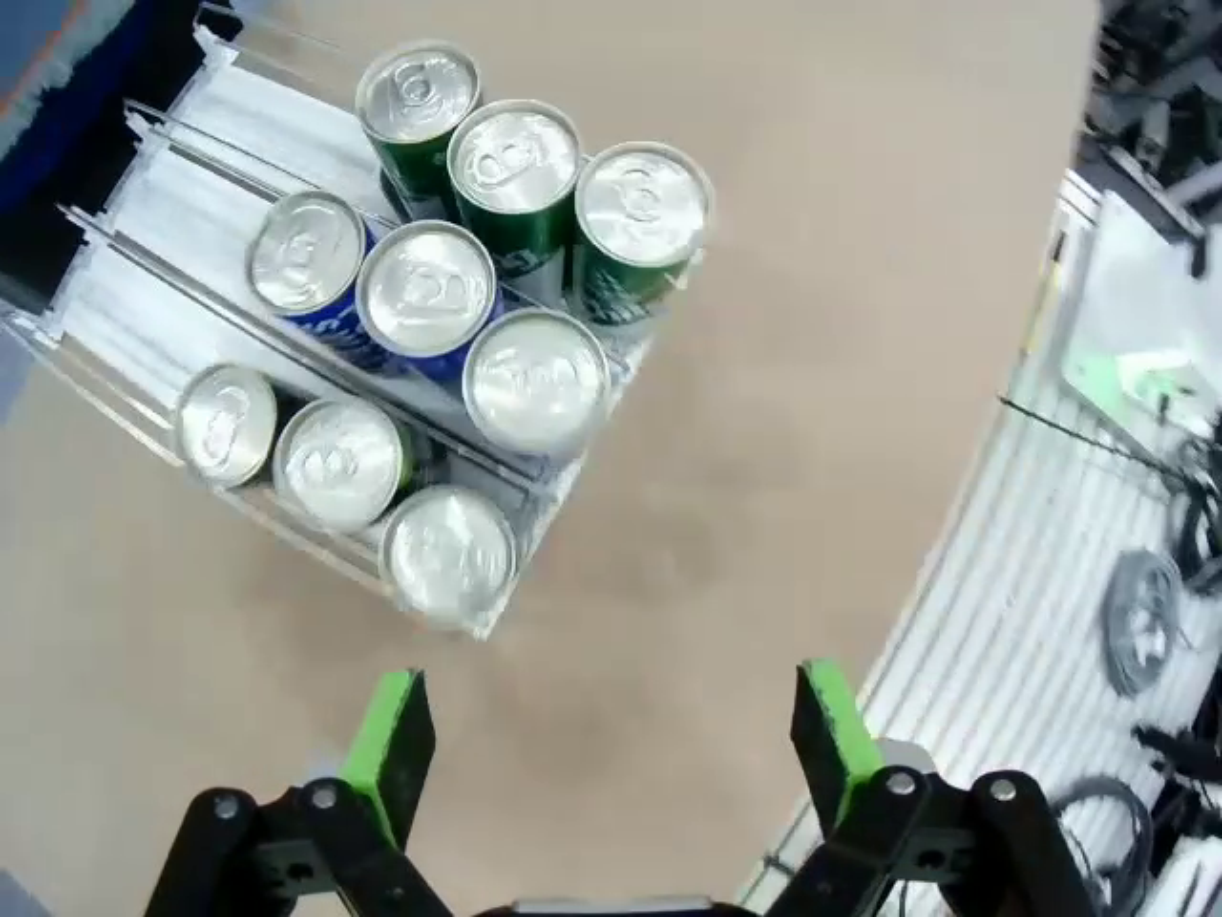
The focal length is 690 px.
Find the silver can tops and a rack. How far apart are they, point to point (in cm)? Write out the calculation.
Silver can tops: at (415, 287), depth ≈ 23.7 cm
Rack: at (155, 251), depth ≈ 36.2 cm
Difference in the image plane ≈ 23.6 cm
Depth difference = 36.2 - 23.7 = 12.5 cm
Distance = sqrt(difference in the image plane^2 + depth difference^2) = sqrt(23.6^2 + 12.5^2) = 26.7 cm
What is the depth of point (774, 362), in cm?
39.4
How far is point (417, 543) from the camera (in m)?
0.252
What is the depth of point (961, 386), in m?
0.404
